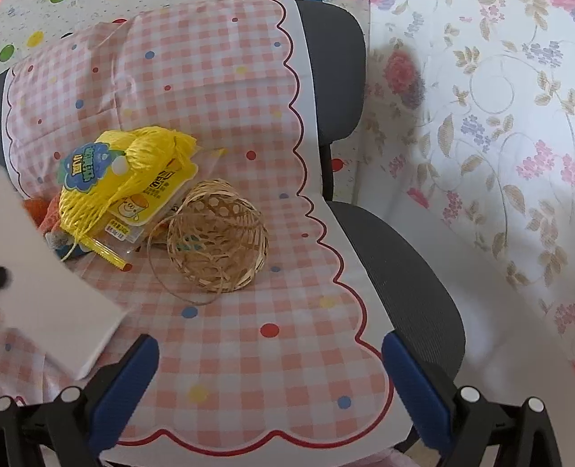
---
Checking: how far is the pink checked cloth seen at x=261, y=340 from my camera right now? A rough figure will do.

The camera is separated from the pink checked cloth seen at x=261, y=340 by 8 inches.

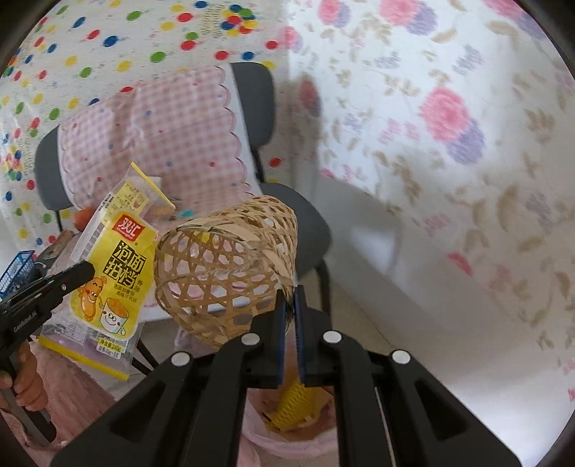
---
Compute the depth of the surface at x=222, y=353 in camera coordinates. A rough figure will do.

The surface at x=222, y=353 lies at roughly 3 inches from the camera.

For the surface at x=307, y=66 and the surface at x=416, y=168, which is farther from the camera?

Seen from the camera, of the surface at x=307, y=66 and the surface at x=416, y=168 the further one is the surface at x=307, y=66.

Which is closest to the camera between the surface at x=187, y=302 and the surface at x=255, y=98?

Of the surface at x=187, y=302 and the surface at x=255, y=98, the one in front from the camera's view is the surface at x=187, y=302.

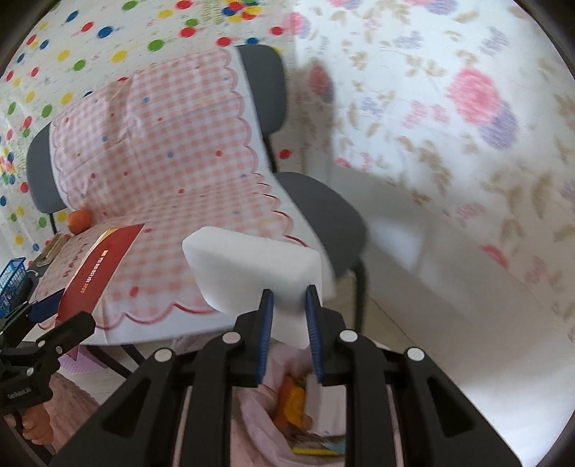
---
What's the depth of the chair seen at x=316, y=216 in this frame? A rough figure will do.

Measured from the camera, the chair seen at x=316, y=216 is 12 inches away.

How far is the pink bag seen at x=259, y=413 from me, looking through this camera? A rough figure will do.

From the viewpoint of this photo, the pink bag seen at x=259, y=413 is 11 inches away.

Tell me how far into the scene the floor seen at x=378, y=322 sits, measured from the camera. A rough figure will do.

The camera sees the floor seen at x=378, y=322 at a depth of 26 inches.

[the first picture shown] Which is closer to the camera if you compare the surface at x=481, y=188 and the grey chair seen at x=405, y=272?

Checking the surface at x=481, y=188 against the grey chair seen at x=405, y=272, the one with less depth is the grey chair seen at x=405, y=272.

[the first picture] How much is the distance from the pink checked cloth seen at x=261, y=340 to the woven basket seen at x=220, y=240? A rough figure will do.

Taking depth into account, the pink checked cloth seen at x=261, y=340 and the woven basket seen at x=220, y=240 are 6 inches apart.

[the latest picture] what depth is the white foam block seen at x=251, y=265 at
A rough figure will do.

From the lens, the white foam block seen at x=251, y=265 is about 5 inches away.

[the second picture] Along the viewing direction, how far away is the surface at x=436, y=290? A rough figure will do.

In camera coordinates, the surface at x=436, y=290 has a depth of 17 inches.

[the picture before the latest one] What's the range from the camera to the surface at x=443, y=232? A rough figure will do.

The surface at x=443, y=232 appears at a camera distance of 15 inches.

